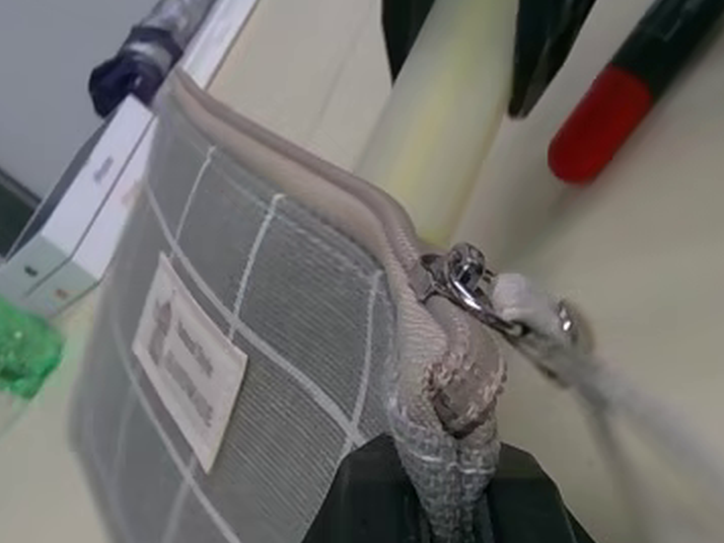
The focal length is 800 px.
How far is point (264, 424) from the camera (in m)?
0.14
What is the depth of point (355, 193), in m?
0.12
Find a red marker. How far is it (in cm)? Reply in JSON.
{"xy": [676, 25], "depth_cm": 22.5}
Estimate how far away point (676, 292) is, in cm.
18.1
